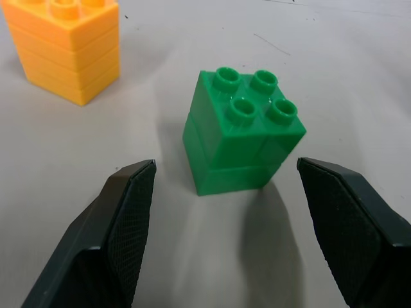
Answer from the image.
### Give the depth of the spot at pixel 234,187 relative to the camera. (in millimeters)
Maybe 104 millimeters.

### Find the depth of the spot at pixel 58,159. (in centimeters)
It's 9.8 centimeters away.

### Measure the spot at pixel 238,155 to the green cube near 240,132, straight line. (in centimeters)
Roughly 1.0 centimeters in a straight line.

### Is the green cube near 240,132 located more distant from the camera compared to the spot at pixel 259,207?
no

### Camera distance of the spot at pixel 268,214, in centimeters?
I'd say 10.4 centimeters.

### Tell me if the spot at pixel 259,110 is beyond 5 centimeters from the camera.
yes

